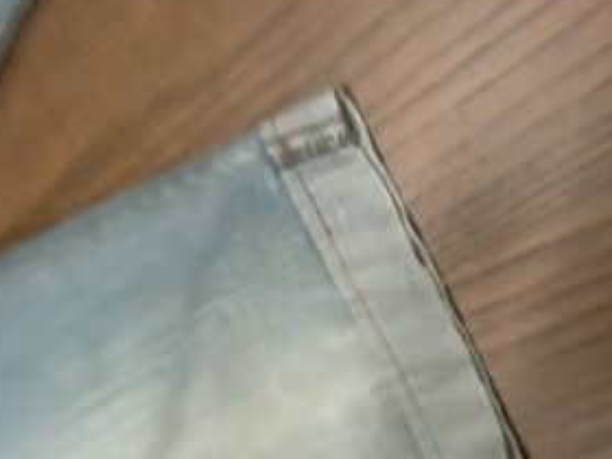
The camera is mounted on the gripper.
**Question:** i need the depth for the spot at pixel (16, 342)
I need it in inches.
**Answer:** From the lens, the spot at pixel (16, 342) is about 13.2 in away.

**Question:** From the camera, how far is the spot at pixel (525, 92)? I need it in inches.
**Answer:** Measured from the camera, the spot at pixel (525, 92) is 9.7 in away.

**Question:** Distance, the spot at pixel (606, 99) to the spot at pixel (554, 140)? I need it in inches.
**Answer:** The distance from the spot at pixel (606, 99) to the spot at pixel (554, 140) is 0.8 in.

**Question:** Farther one, the spot at pixel (20, 337) or the spot at pixel (370, 162)?
**Answer:** Of the two, the spot at pixel (20, 337) and the spot at pixel (370, 162), the farther is the spot at pixel (20, 337).

**Question:** camera to the spot at pixel (237, 366) distance pls
I need it in inches.
**Answer:** Relative to the camera, the spot at pixel (237, 366) sits at a depth of 11.7 in.

**Question:** Depth reading at the spot at pixel (554, 140)? I need it in inches.
**Answer:** From where the picture was taken, the spot at pixel (554, 140) is about 9.7 in away.

**Question:** For this image, determine the depth of the spot at pixel (606, 99). I need it in inches.
**Answer:** The range from the camera to the spot at pixel (606, 99) is 9.4 in.

